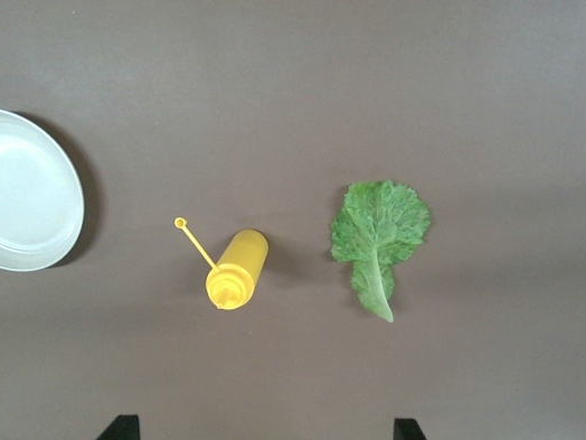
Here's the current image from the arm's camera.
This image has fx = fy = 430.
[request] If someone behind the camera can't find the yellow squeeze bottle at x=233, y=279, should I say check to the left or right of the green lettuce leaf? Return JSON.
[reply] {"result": "left"}
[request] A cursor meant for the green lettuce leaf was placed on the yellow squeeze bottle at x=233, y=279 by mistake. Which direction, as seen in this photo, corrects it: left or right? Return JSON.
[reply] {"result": "right"}
